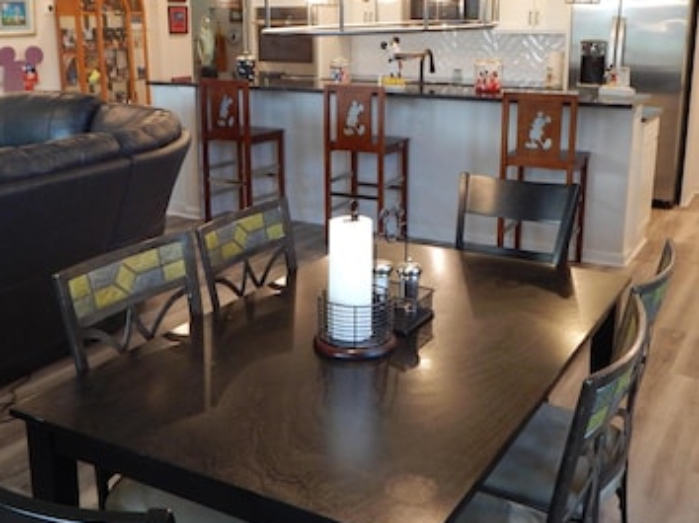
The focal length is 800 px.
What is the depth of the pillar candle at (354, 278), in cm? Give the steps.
Opposite edges: (351, 214), (350, 343)
Physical size ≈ 29.4 cm
Size in the image = √((351 − 350)² + (343 − 214)²) = 129 px
Distance = focal length × physical size ÷ size in the image = 800 × 29.4 ÷ 129 = 182.3 cm
